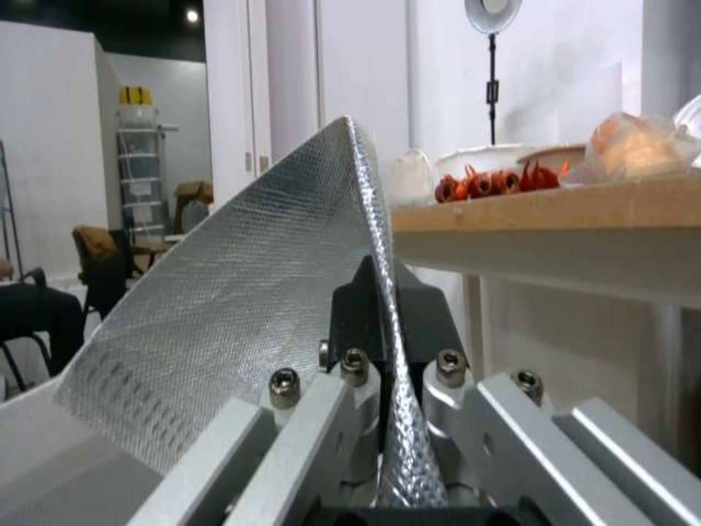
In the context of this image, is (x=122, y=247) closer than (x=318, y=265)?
No

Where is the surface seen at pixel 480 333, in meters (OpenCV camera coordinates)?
(0.426, 0.166, 1.176)

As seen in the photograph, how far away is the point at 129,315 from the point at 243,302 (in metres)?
0.049

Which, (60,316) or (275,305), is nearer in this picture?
(275,305)

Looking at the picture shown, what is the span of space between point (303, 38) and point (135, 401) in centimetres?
143.1

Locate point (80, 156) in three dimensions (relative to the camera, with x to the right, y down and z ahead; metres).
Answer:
(-2.280, -0.697, 2.945)

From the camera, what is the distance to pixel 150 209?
12.092 ft

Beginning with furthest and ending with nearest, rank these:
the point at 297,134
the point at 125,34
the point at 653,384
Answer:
1. the point at 125,34
2. the point at 297,134
3. the point at 653,384

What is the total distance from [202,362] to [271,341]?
32 millimetres

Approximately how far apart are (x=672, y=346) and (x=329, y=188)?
1055mm

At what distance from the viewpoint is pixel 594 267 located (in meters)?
0.305

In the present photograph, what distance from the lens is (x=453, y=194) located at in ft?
1.488

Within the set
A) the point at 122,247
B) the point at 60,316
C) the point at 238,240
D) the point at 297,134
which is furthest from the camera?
the point at 122,247

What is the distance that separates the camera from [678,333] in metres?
0.854

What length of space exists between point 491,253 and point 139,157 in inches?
159.09

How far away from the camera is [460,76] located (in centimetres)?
128.8

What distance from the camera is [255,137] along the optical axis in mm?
1204

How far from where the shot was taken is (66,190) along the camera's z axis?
9.533 feet

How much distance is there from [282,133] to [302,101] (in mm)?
129

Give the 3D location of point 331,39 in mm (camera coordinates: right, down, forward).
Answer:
(-86, -689, 1423)

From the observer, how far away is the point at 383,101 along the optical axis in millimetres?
1519

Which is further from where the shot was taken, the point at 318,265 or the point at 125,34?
the point at 125,34

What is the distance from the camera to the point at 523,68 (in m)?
1.035
